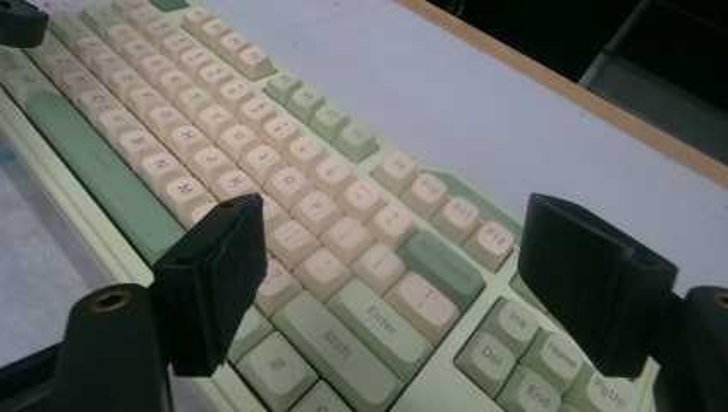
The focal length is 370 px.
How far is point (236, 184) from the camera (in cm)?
16.7
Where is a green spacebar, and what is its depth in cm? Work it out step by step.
Pixel: (145, 222)
Edges: (84, 186), (118, 158)
Apparent size = √((118 - 84)² + (186 - 158)²) = 44 px
True size ≈ 1.8 cm
Distance = focal length × true size / apparent size = 370 × 1.8 / 44 = 15.1 cm
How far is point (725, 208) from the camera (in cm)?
29.3
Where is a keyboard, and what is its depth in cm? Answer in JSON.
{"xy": [162, 121], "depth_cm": 18.2}
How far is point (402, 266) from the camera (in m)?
0.156
